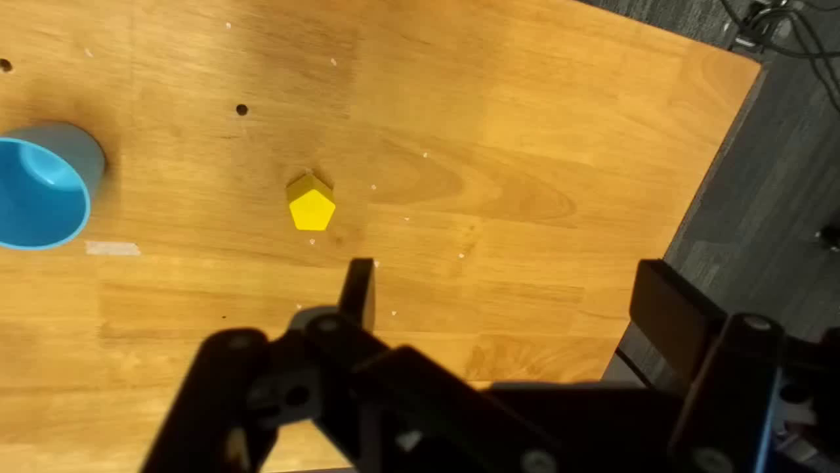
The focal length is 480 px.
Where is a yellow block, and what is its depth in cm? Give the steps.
Position in the image: (307, 191)
Edge pixels: (304, 175), (318, 229)
Size in pixels = √((318 − 304)² + (229 − 175)²) = 56 px
Physical size ≈ 5.1 cm
Depth = focal length × physical size / size in pixels = 480 × 5.1 / 56 = 43.7 cm
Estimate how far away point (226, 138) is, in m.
0.416
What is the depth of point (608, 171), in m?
0.535
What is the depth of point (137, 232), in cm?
43.2
